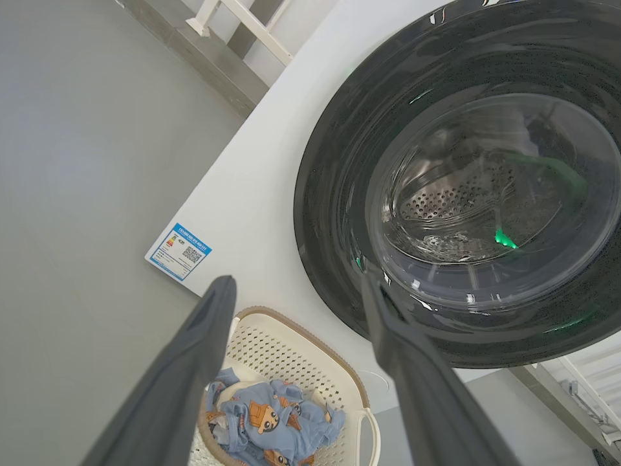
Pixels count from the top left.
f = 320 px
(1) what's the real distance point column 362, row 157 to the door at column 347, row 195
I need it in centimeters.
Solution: 4.6 cm
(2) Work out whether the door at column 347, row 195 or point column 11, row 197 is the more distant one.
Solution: Point column 11, row 197
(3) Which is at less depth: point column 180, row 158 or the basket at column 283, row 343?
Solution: The basket at column 283, row 343
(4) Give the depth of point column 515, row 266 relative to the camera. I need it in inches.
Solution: 17.8 in
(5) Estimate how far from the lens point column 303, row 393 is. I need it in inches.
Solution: 20.9 in
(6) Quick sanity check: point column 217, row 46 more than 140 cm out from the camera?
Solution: No
